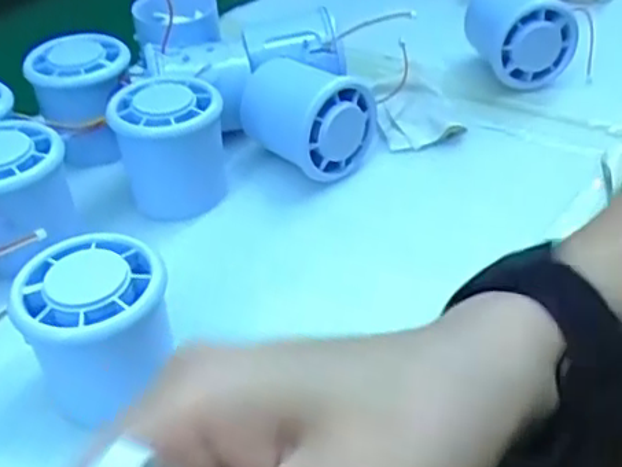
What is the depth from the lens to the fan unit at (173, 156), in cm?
39.9
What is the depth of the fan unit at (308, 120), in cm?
42.0
